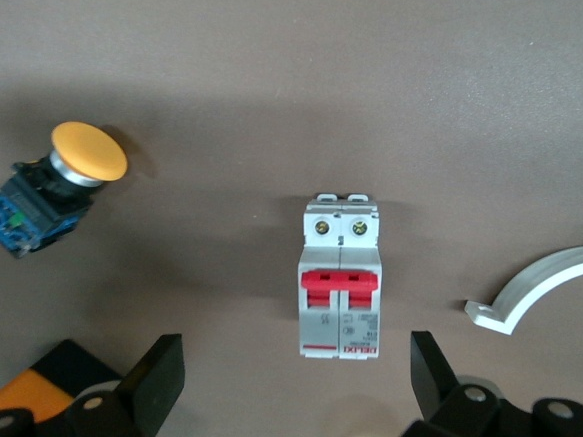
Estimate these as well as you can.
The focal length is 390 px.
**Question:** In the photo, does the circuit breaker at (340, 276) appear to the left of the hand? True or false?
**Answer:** false

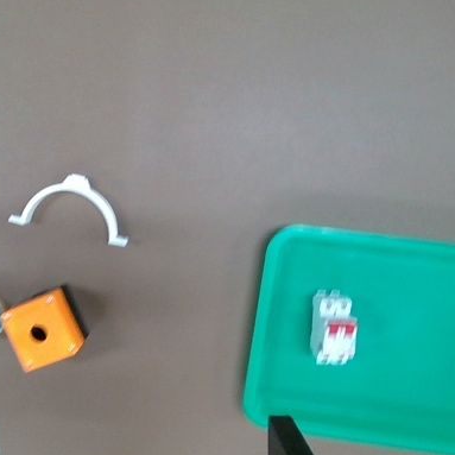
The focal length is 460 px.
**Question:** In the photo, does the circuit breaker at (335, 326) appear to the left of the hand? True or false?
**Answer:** false

